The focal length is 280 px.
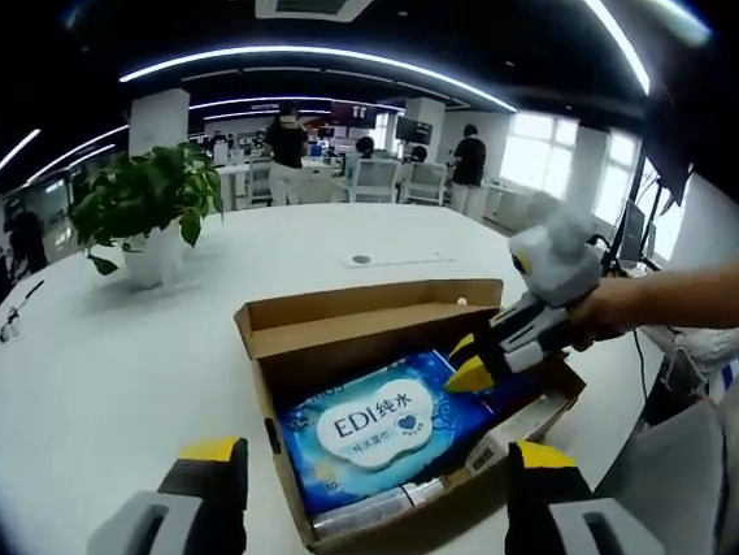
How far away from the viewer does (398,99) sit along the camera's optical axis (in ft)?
18.04

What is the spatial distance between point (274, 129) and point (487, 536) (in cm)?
301.1

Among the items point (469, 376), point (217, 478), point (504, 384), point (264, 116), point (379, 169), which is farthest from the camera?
point (264, 116)

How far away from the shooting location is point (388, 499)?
0.16 m

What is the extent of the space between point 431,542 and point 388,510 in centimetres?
5.8

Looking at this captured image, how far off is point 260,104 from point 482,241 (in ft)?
20.96

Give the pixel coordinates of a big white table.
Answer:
[107, 368]

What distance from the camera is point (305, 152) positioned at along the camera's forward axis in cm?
268.8

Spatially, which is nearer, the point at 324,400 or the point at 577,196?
the point at 324,400

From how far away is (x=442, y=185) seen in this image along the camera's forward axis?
328.3 cm

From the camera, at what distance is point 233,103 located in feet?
15.41

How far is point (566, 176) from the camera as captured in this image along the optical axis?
3491 mm

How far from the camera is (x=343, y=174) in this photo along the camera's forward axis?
116.85 inches

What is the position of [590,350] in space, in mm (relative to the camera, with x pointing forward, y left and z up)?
(398, -439, -126)

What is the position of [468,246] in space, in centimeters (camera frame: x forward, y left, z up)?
(81.7, -30.7, 10.4)

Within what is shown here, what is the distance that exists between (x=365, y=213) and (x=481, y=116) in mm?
5606

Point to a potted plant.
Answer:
[146, 206]

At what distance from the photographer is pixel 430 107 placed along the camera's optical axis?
511.9cm

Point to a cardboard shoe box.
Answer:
(340, 335)

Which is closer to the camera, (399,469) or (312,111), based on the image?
(399,469)
